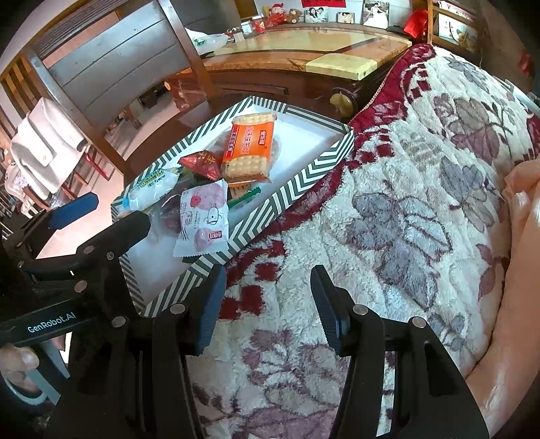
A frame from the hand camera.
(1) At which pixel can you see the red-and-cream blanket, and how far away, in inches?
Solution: <387, 209>, 8 inches
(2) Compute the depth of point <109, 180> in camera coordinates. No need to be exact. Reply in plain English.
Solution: Measured from the camera, point <109, 180> is 51 inches away.
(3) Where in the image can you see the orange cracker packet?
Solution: <249, 148>
